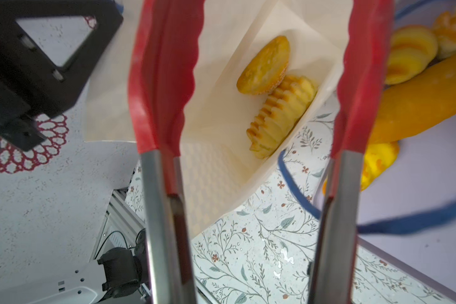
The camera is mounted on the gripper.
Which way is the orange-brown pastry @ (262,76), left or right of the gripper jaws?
right
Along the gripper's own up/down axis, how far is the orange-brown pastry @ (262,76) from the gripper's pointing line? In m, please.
up by 0.040 m
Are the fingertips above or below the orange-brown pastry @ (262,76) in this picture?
below
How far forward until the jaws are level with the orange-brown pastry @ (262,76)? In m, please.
about 0.319 m
